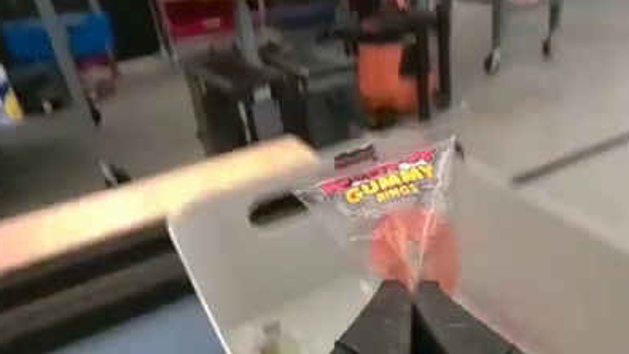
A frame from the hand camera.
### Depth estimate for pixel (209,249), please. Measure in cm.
24.4 centimetres

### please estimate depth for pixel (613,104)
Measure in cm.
260.1 centimetres

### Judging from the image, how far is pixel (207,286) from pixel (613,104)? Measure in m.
2.902 metres

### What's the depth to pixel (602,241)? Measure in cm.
18.2 centimetres

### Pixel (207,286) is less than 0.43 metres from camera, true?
Yes

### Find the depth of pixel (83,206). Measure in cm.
43.1 centimetres

